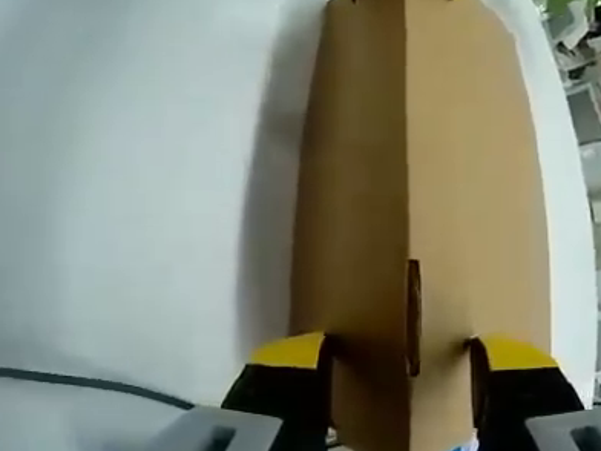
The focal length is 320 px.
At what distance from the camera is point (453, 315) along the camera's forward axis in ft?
0.351

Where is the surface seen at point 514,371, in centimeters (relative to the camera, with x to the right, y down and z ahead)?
(5.7, 4.4, 7.0)

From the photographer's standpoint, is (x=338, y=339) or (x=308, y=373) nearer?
(x=308, y=373)

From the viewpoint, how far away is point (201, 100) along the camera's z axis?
165 millimetres

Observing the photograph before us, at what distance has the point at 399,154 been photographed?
0.113 meters

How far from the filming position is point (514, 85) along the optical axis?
7.02 inches

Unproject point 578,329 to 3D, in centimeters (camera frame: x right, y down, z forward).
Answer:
(54.4, 23.8, 45.7)

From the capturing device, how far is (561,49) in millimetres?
1580

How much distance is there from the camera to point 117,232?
0.452 ft

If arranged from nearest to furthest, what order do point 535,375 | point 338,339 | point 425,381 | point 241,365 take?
point 535,375
point 425,381
point 338,339
point 241,365

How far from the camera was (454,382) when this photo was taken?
103 mm

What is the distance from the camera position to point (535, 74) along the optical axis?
1.669ft

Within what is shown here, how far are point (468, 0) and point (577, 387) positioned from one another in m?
0.747

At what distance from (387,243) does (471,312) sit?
0.153 ft

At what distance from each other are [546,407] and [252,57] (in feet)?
0.713

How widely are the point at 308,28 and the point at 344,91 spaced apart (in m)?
0.092

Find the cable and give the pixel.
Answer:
(32, 375)

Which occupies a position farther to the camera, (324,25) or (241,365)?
(324,25)

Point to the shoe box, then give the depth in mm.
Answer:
(407, 128), 112 mm
